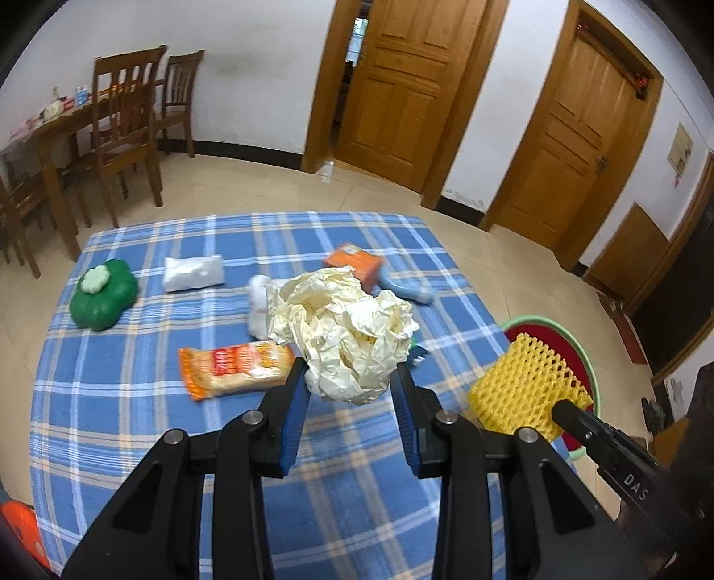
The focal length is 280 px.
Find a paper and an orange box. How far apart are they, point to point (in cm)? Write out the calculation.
Paper: at (350, 337), depth ~ 10.5 cm
Orange box: at (365, 264), depth ~ 26.7 cm
Difference in the image plane ~ 4.8 cm
Depth difference = 26.7 - 10.5 = 16.2 cm
Straight-line distance = sqrt(difference in the image plane**2 + depth difference**2) = sqrt(4.8**2 + 16.2**2) = 16.9 cm
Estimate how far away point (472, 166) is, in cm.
153.5
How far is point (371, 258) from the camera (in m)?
0.274
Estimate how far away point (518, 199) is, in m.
1.784
